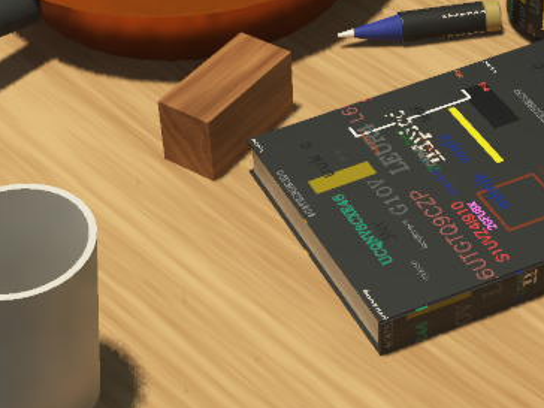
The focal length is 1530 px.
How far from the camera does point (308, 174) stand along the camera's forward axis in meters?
0.714

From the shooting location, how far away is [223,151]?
2.432 feet

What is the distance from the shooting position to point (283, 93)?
0.767m

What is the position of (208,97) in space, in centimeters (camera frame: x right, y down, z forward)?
(-3.0, -5.1, 73.4)

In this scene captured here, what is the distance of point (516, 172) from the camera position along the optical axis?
2.321ft

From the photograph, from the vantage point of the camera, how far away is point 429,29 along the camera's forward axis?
0.810 m

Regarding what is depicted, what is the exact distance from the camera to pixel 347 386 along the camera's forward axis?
64.3 cm

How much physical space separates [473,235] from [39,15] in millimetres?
270

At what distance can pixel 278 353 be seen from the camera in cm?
65.9

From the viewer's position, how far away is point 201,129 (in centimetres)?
72.6

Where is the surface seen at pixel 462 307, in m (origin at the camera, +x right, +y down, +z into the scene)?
(0.081, 0.044, 0.658)

